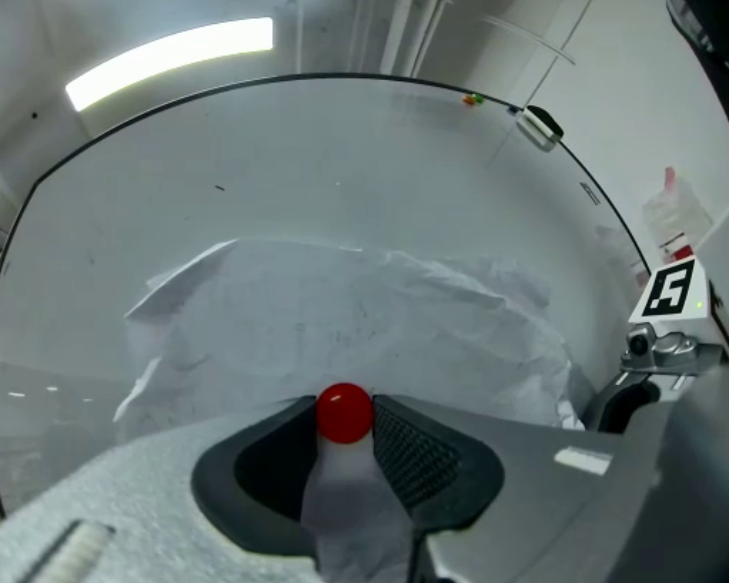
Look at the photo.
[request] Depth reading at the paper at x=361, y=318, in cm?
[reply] Roughly 12cm.
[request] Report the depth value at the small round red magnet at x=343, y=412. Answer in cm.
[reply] Roughly 10cm.
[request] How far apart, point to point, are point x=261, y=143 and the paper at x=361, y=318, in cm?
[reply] Roughly 20cm.
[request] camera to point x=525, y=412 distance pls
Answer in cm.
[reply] Roughly 11cm.
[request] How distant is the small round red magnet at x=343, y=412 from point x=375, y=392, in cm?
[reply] Roughly 2cm.
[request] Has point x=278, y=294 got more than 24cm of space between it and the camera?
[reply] No.
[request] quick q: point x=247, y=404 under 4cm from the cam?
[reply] No.
